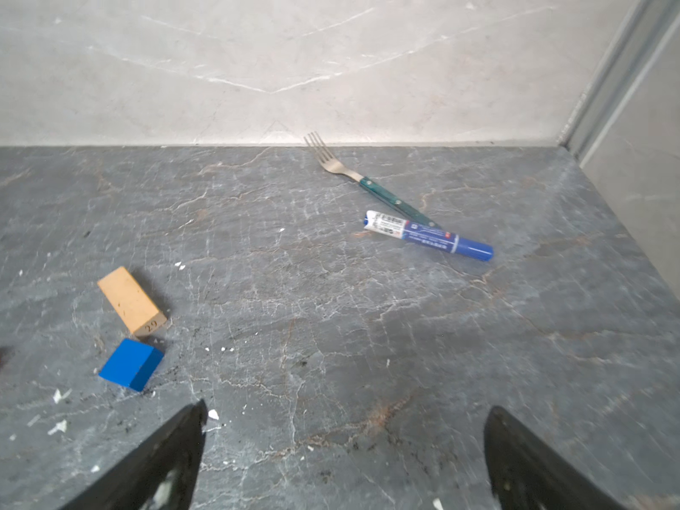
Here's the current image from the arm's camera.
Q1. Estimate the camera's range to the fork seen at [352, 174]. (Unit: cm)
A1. 37 cm.

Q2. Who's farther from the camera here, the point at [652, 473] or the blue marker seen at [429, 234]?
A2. The blue marker seen at [429, 234].

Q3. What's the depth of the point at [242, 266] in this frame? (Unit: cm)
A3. 29 cm.

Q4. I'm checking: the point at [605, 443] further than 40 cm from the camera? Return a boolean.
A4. False

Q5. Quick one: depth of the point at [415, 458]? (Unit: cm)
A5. 19 cm.

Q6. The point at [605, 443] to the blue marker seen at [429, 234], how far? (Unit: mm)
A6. 191 mm.

